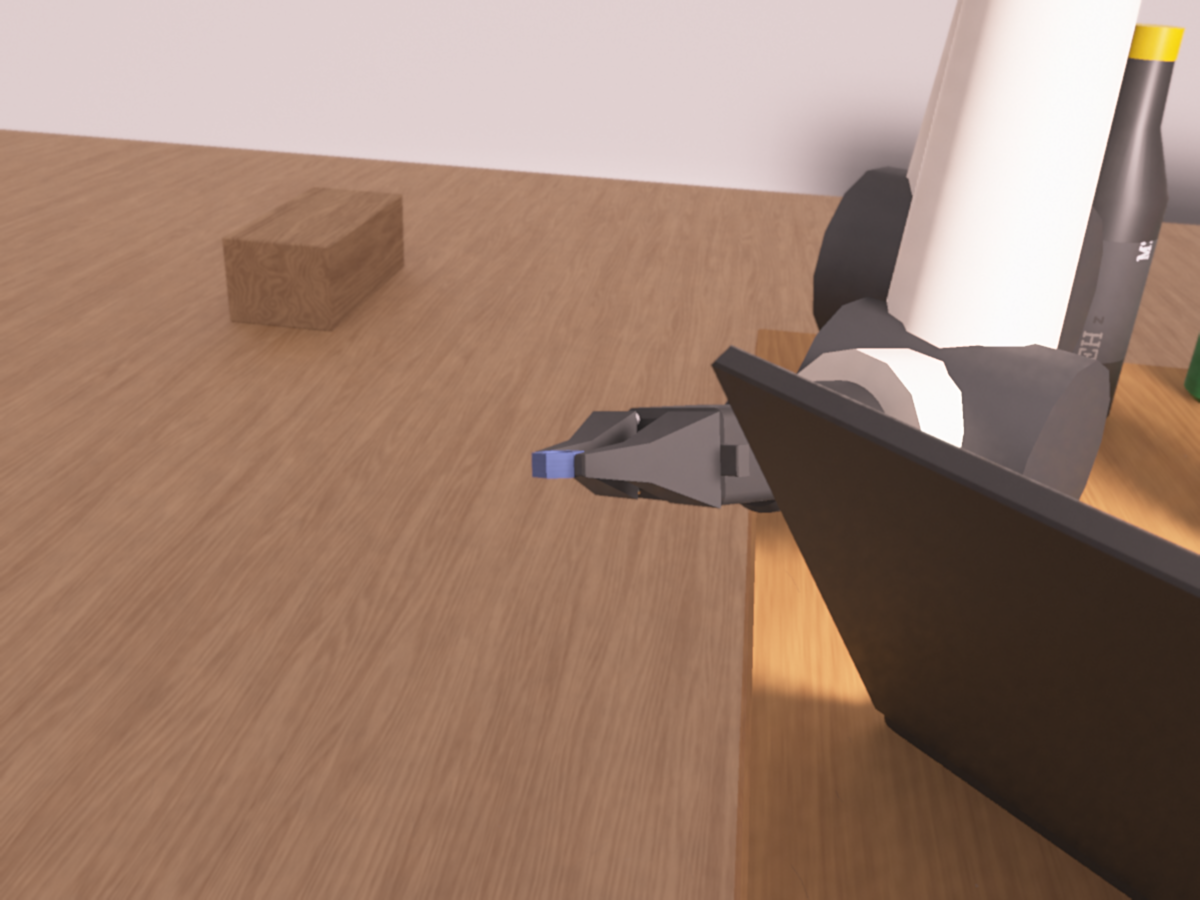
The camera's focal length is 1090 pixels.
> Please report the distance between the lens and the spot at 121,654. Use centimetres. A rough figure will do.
About 170 centimeters
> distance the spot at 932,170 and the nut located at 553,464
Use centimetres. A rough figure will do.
About 26 centimeters
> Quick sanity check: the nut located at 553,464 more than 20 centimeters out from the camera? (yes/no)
Yes
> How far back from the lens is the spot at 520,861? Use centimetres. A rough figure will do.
About 137 centimeters
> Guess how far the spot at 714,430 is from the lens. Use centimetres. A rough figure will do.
About 38 centimeters
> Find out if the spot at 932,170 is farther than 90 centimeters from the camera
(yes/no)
No
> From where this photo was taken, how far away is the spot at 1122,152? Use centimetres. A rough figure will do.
About 63 centimeters
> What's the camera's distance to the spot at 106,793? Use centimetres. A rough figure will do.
About 144 centimeters
